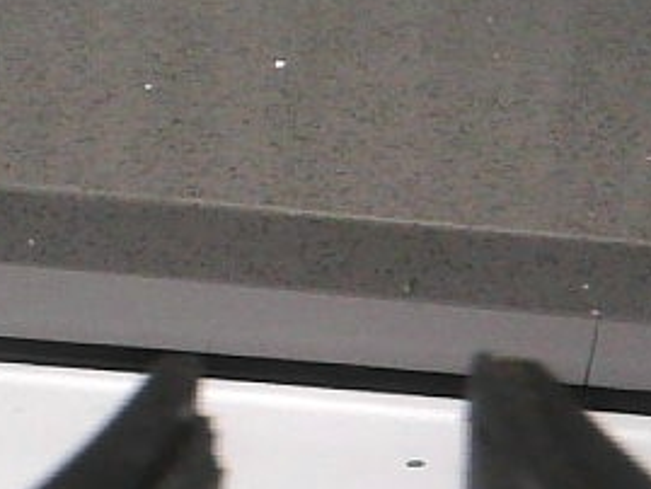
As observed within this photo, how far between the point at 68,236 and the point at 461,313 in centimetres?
17.8

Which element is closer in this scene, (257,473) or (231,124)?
(257,473)

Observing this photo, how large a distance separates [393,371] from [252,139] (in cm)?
12.8

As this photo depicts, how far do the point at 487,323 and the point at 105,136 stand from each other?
0.651 feet

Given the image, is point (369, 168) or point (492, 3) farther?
point (492, 3)

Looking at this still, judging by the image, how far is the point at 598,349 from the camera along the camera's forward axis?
543 mm

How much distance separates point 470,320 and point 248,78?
0.18 meters

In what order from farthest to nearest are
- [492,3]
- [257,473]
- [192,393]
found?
[492,3] > [257,473] > [192,393]

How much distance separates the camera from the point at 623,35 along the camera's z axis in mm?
705

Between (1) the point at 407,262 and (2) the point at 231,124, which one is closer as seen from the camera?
(1) the point at 407,262

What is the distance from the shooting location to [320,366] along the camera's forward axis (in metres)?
0.57

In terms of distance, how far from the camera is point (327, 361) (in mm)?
565

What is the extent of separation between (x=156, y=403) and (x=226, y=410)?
447mm

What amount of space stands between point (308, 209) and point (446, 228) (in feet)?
0.20

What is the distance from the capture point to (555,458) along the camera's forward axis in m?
0.10

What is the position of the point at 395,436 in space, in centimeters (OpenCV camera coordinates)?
(3.2, 8.6, 53.8)

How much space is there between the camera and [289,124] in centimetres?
58.3

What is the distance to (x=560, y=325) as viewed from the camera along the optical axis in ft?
1.76

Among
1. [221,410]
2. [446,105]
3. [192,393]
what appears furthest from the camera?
[446,105]

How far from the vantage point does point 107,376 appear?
1.846ft

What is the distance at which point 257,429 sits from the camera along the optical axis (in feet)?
1.76

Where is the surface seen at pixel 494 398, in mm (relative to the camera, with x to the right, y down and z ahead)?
(15, 14, 109)

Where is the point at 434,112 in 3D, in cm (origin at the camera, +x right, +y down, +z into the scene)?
(5.6, -6.8, 60.3)
